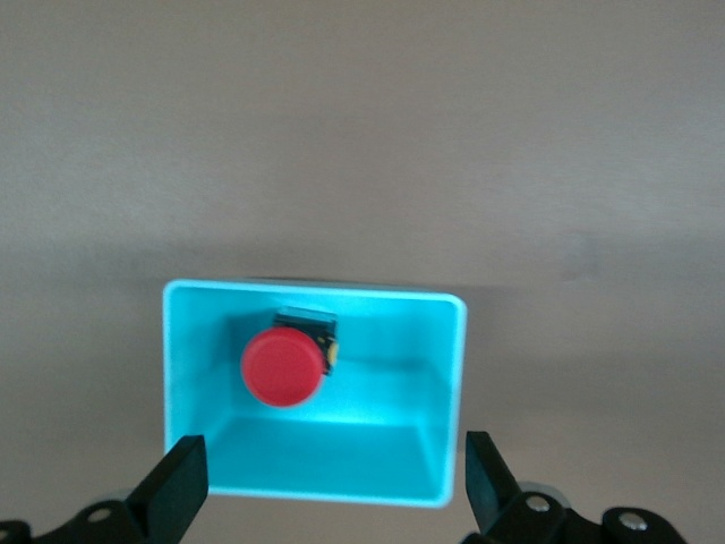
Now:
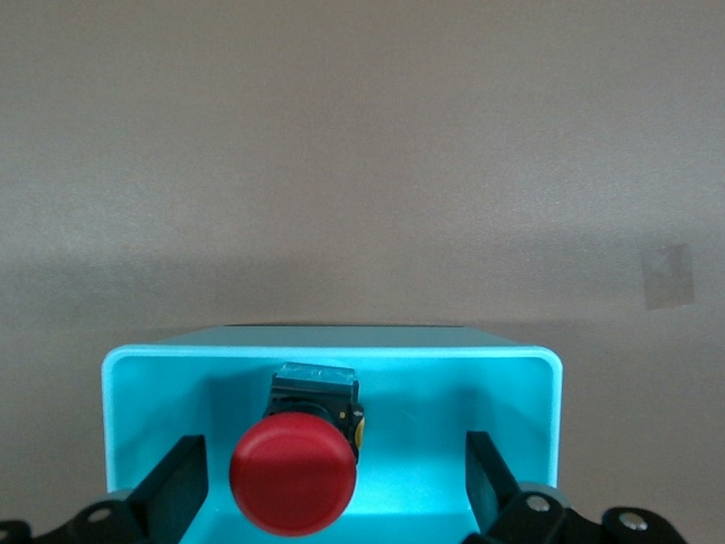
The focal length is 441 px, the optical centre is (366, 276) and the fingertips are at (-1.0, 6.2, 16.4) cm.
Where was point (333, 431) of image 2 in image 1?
[309, 342]
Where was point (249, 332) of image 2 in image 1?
[260, 281]
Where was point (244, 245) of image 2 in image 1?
[258, 219]
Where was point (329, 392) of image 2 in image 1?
[313, 324]
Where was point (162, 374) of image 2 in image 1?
[199, 307]
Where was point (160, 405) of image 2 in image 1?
[196, 327]
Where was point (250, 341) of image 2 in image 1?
[261, 281]
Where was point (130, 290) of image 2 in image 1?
[175, 248]
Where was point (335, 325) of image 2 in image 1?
[323, 280]
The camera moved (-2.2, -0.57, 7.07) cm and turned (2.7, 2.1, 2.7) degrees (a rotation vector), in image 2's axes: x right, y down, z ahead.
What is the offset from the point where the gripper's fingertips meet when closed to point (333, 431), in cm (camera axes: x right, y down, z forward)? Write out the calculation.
Match in image 1: (309, 342)
Lens distortion: small
Without the rotation = (309, 342) rotated by (-2.7, -2.1, -2.7) degrees = (296, 367)
Disparity in y = 367 - 431 = -64 px
Pixels from centre = 367 - 276 = 91 px
Depth = (focal length * move down - pixels from centre * move ahead) / disparity = (441 * (-0.57) - 91 * 7.07) / (-64) = (-251.37 - 643.37) / (-64) = -894.74 / (-64) = 14.0 cm
Right of the camera = (x - centre x) * depth / focal length = (333 - 366) * 14.0 / 441 = -1.0 cm
Down from the camera = (y - centre y) * depth / focal length = (431 - 276) * 14.0 / 441 = 4.9 cm
From the fingertips = (right, down, depth) - fingertips = (-1.0, 4.9, 14.0) - (-1.0, 6.2, 16.4) = (0.0, -1.3, -2.4) cm
Would closing now pinch that exact spot? maybe
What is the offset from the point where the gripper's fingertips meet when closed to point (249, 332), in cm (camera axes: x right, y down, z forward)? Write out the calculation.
Match in image 1: (260, 281)
Lens distortion: small
Without the rotation = (260, 281) rotated by (-2.7, -2.1, -2.7) degrees = (243, 307)
Disparity in y = 307 - 332 = -25 px
Pixels from centre = 307 - 276 = 31 px
Depth = (focal length * move down - pixels from centre * move ahead) / disparity = (441 * (-0.57) - 31 * 7.07) / (-25) = (-251.37 - 219.17) / (-25) = -470.54 / (-25) = 18.8 cm
Right of the camera = (x - centre x) * depth / focal length = (249 - 366) * 18.8 / 441 = -5.0 cm
Down from the camera = (y - centre y) * depth / focal length = (332 - 276) * 18.8 / 441 = 2.4 cm
From the fingertips = (right, down, depth) - fingertips = (-5.0, 2.4, 18.8) - (-1.0, 6.2, 16.4) = (-4.0, -3.8, 2.4) cm
Would closing now pinch that exact spot? no
